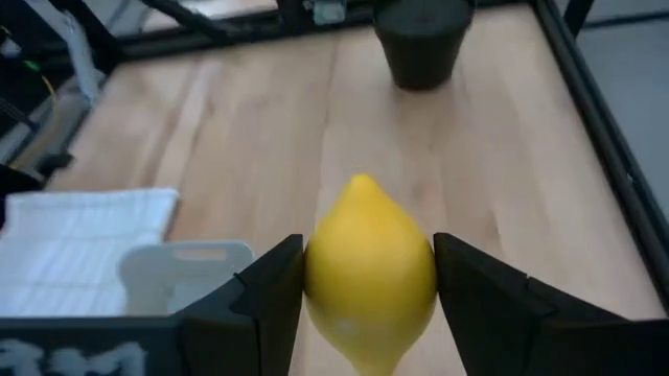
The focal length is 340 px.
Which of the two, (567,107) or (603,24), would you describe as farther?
(603,24)

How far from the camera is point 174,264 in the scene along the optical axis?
0.325 metres

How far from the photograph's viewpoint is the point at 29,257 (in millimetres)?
409

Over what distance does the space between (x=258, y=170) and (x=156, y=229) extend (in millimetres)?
138

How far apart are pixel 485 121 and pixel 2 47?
88.3cm

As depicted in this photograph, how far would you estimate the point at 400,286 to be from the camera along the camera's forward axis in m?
0.087

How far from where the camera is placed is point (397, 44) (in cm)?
38.4

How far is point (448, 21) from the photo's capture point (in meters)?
0.377

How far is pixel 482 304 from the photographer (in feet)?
0.243

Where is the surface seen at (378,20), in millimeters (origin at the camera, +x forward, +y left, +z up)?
(396, -50, 201)

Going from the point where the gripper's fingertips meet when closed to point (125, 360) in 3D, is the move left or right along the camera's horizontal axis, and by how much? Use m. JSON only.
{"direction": "left", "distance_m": 0.033}

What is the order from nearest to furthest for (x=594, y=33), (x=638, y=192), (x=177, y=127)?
1. (x=638, y=192)
2. (x=177, y=127)
3. (x=594, y=33)

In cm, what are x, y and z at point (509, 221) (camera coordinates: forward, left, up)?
(33.7, -17.4, -3.2)

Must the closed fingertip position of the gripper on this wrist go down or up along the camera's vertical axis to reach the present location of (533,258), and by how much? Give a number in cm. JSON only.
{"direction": "down", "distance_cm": 4.5}

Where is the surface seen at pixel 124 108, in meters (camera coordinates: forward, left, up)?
(0.566, 0.358, 0.139)

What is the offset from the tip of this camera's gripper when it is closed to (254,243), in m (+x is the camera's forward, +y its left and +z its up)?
(0.270, 0.103, -0.042)

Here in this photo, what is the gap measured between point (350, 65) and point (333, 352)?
398 millimetres

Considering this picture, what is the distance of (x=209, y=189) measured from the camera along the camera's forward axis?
0.434m

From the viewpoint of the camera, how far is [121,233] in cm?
40.7

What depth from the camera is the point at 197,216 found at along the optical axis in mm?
415

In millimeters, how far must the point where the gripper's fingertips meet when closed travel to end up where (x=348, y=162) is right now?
311

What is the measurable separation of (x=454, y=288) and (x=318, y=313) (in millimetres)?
37

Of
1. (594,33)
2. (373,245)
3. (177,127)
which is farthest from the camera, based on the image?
(594,33)

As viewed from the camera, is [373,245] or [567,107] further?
[567,107]

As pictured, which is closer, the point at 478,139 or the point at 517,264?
the point at 517,264

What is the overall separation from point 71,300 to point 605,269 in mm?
538

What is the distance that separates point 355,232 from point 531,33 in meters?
0.524
